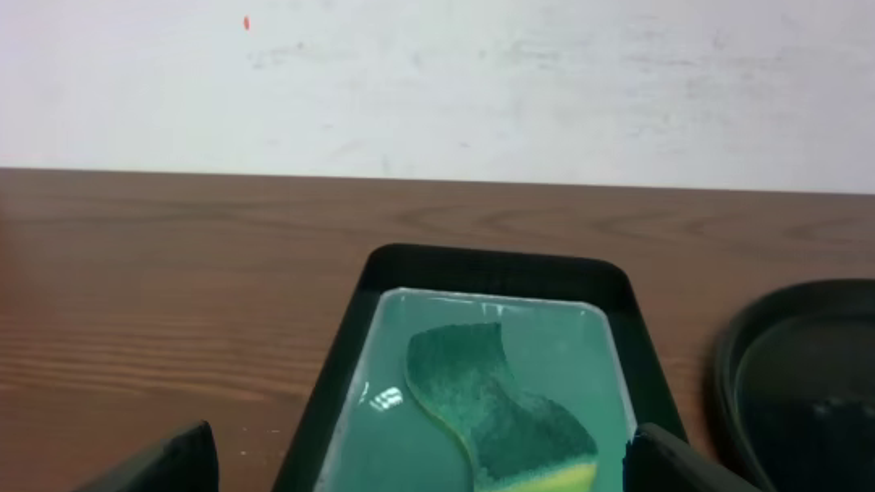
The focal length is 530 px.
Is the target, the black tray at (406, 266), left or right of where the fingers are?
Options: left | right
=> left
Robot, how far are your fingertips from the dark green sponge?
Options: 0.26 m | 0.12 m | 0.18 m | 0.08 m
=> 0.18 m
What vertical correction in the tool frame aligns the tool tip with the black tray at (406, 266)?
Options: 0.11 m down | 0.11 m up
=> 0.11 m down
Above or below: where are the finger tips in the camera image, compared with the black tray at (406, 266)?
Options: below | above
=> below
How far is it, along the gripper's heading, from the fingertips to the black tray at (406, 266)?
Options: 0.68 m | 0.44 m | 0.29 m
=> 0.29 m
